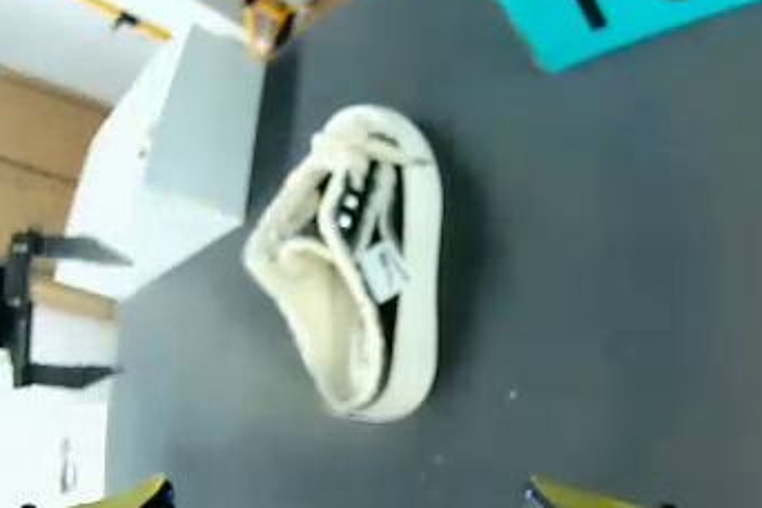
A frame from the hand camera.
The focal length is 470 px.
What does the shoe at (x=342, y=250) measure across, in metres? roughly 0.138 metres
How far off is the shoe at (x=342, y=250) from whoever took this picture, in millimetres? roughly 285 millimetres
